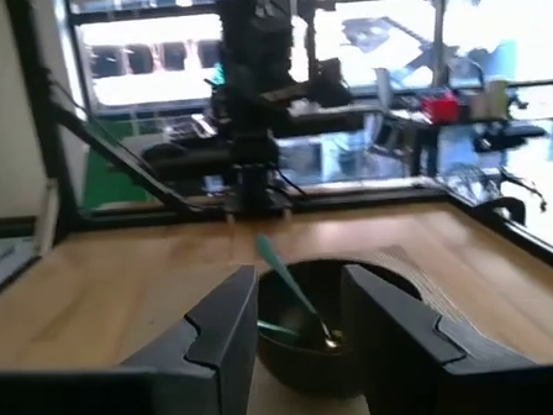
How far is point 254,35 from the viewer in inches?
19.33

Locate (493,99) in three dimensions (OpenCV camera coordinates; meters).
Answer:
(1.211, -0.604, 2.274)

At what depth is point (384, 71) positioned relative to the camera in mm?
3324

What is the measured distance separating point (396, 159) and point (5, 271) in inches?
102.44

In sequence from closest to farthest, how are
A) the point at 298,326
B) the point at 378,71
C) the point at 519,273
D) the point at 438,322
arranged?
the point at 438,322 → the point at 298,326 → the point at 519,273 → the point at 378,71

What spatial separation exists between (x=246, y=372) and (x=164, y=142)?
3.361ft

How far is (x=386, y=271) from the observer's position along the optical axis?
1.239 feet

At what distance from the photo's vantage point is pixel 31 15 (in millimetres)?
636

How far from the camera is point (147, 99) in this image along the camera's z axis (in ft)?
10.252

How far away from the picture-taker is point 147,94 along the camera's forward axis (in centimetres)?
311.6

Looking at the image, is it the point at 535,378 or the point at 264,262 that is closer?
the point at 535,378

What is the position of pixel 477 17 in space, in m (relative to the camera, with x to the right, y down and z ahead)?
(1.640, -1.553, 3.326)

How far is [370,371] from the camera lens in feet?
0.275

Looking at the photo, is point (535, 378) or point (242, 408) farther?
point (242, 408)

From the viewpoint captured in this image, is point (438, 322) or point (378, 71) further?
point (378, 71)

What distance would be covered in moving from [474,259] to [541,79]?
11.726 feet

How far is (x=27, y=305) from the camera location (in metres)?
0.499

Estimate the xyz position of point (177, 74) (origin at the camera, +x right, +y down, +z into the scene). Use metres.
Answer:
(-0.775, -1.030, 3.099)

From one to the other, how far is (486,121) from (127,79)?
2.527 meters

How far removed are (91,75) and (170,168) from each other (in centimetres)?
252.3

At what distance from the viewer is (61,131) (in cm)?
69.9

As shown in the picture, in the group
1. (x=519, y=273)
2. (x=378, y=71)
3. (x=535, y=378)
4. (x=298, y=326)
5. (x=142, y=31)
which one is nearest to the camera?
(x=535, y=378)

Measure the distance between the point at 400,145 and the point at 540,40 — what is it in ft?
5.833
